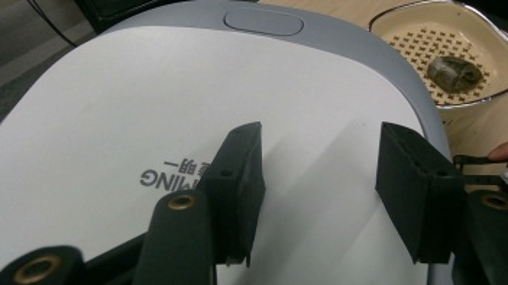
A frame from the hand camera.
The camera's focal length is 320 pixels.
When you look at this photo, can you tell me which of the two, the cream perforated container or the soaked tea bag, is positioned farther away from the camera that took it? Answer in a sentence.
=> That's the cream perforated container.
What's the minimum gripper opening that fits around the soaked tea bag in centimeters? Tell me briefly.
=> The soaked tea bag: about 5.1 cm.
